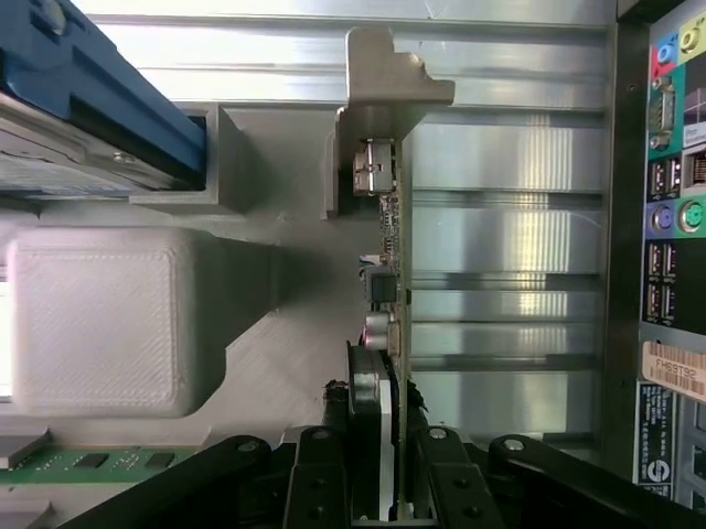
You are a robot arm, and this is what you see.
<question>How far off is the gpu at pixel (387, 277) from whoever took this picture?</question>
<answer>13.5 cm.</answer>
<question>What is the true 3D distance from the gpu at pixel (387, 277) to pixel (642, 29)?</question>
<answer>16.8 cm.</answer>
<question>What's the camera's distance to pixel (179, 99)?</question>
<answer>20.4 cm.</answer>
<question>Check: pixel (591, 127) nearer than 40 cm to camera? Answer yes or no.</question>
<answer>Yes.</answer>
<question>What's the distance to pixel (483, 204) from the camera position?</question>
<answer>20.8 cm.</answer>
<question>Please report the distance between the lens and pixel (92, 135).</question>
<answer>9.6 cm.</answer>
